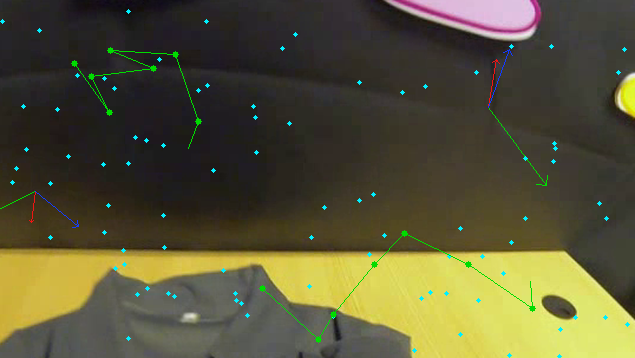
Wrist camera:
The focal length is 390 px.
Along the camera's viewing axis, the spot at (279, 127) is 325 mm out.
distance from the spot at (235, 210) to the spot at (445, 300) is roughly 266 mm
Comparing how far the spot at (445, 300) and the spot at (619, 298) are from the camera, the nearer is the spot at (445, 300).
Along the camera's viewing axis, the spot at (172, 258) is 428 mm out.
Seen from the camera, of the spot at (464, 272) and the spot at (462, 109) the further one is the spot at (464, 272).
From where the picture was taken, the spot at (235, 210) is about 391 mm away.
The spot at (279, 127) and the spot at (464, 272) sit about 324 mm from each other.
